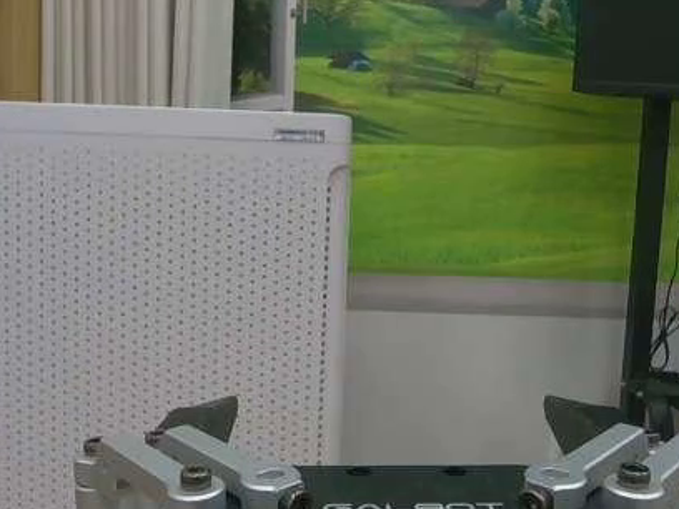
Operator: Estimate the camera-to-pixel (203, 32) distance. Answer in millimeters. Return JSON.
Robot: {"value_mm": 1277}
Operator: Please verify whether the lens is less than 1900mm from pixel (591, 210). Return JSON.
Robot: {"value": true}
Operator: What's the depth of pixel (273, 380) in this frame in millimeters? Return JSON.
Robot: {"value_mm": 954}
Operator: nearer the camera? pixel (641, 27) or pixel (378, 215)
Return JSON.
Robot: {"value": "pixel (641, 27)"}
